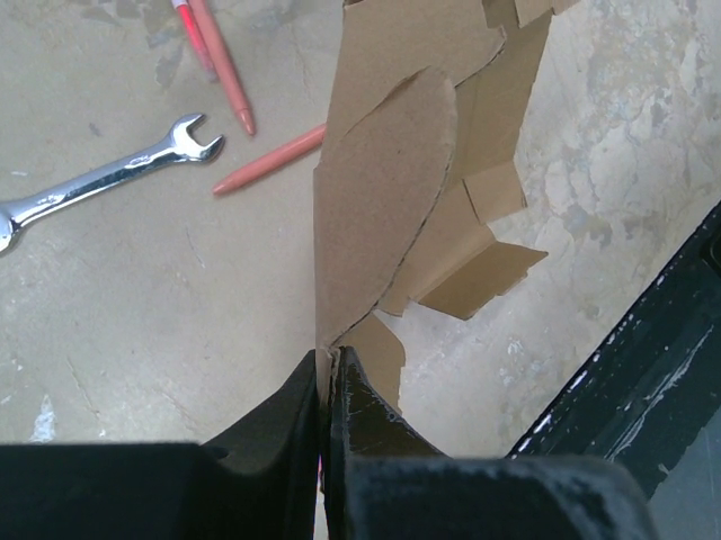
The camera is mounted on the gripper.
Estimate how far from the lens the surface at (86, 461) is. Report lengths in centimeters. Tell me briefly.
3.4 cm.
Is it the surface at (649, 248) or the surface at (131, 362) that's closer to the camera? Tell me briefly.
The surface at (131, 362) is closer.
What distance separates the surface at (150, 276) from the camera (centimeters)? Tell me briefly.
Maybe 31.8 cm.
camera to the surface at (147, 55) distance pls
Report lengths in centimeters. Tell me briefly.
Roughly 32.7 cm.
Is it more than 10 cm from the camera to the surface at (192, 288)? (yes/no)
Yes.
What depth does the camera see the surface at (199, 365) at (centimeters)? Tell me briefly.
Somewhere near 32.1 cm.
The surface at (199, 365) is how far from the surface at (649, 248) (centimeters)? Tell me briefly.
About 37.1 cm.
